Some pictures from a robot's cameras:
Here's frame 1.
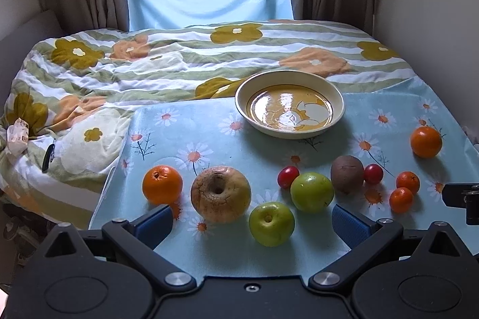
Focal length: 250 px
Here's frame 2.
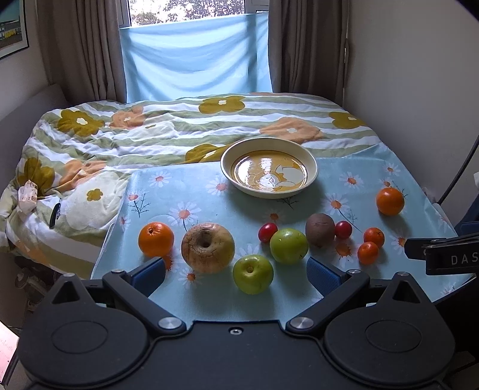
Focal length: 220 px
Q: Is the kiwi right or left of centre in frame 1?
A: right
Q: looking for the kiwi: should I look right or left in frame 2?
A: right
